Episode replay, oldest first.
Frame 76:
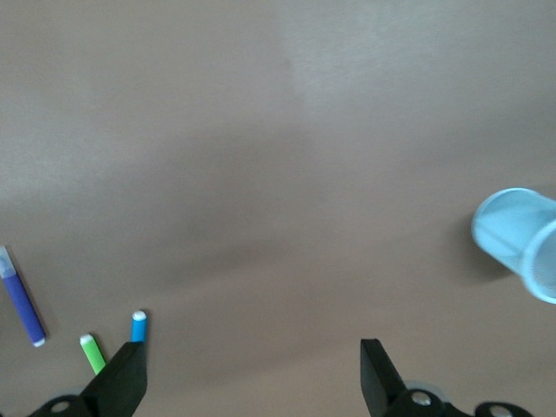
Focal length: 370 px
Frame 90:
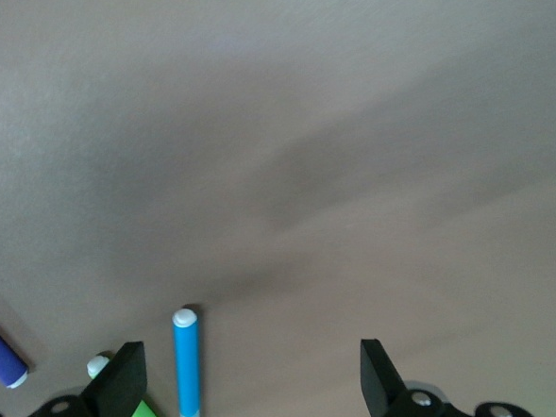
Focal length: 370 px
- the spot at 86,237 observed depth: 22.8 cm.
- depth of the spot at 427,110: 20.2 cm.
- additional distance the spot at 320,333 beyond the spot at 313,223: 3.9 cm.
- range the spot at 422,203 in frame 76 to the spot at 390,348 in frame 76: 19.1 cm.
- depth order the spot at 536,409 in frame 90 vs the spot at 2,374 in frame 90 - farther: The spot at 536,409 in frame 90.
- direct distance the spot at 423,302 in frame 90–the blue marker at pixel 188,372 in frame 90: 17.8 cm.
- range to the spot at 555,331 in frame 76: 44.2 cm.
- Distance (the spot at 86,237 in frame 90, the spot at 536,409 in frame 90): 39.3 cm.
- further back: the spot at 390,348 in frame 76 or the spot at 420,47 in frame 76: The spot at 390,348 in frame 76.
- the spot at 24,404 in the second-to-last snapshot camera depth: 49.6 cm.
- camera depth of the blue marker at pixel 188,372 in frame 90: 26.5 cm.
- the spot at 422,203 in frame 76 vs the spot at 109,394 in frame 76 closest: The spot at 109,394 in frame 76.
